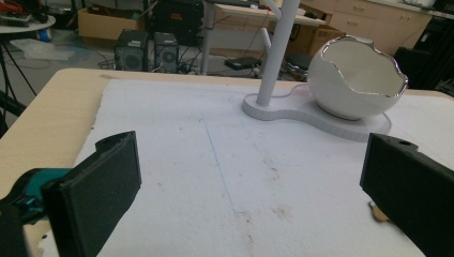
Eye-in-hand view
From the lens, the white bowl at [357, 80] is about 39.5 centimeters away.
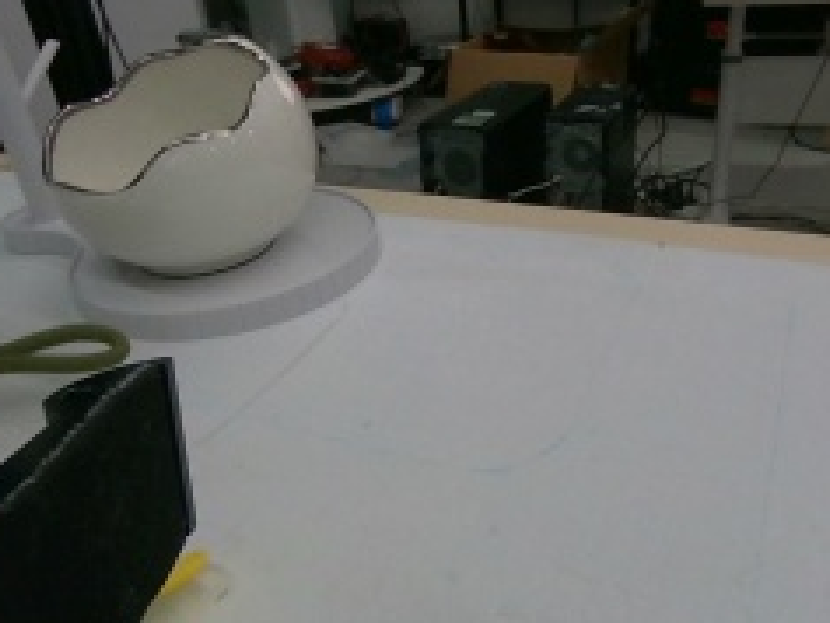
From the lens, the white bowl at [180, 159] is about 33.1 centimeters away.
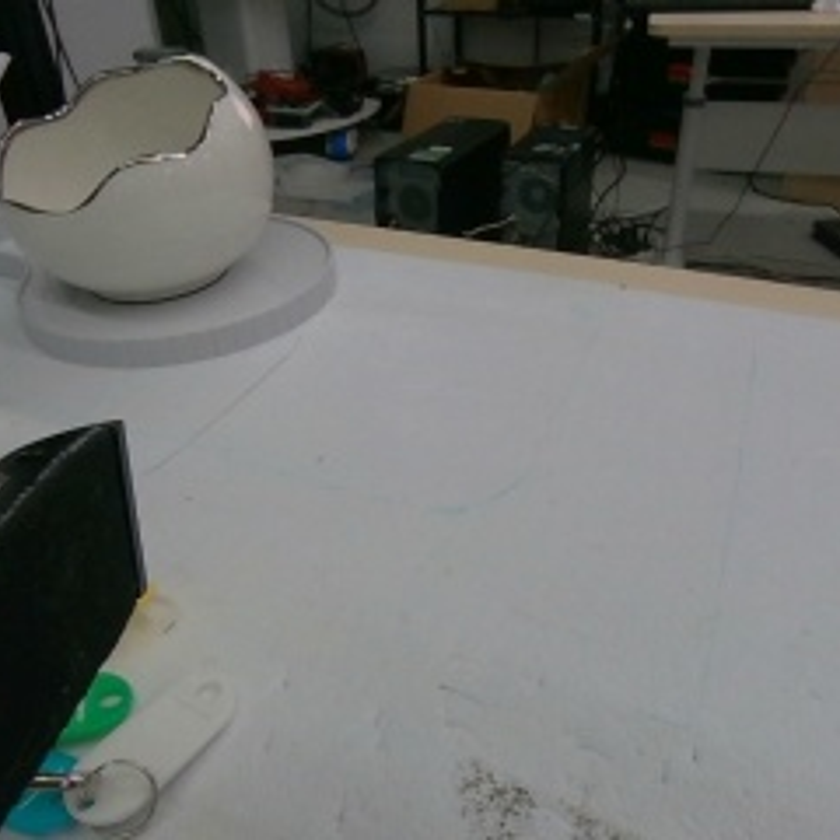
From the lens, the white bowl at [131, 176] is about 32.0 centimeters away.
